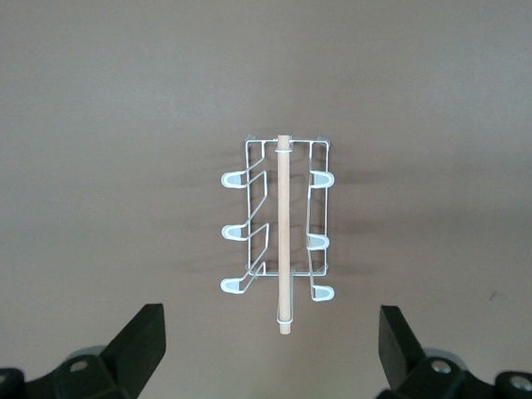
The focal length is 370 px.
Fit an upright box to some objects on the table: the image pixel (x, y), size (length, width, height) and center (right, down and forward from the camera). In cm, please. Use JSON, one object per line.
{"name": "white wire rack", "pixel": [252, 179], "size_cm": [25.7, 14.7, 17.8], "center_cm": [2.4, 4.4, 52.8]}

